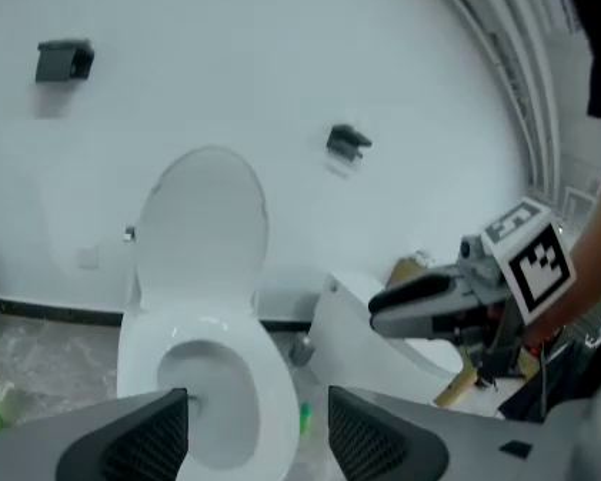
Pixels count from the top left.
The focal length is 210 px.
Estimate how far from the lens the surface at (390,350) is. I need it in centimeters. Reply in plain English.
Estimated at 70.8 cm.
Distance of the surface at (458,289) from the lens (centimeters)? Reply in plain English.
It's roughly 18.9 cm from the lens.
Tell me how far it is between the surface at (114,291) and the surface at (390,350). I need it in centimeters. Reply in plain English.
They're about 112.8 cm apart.
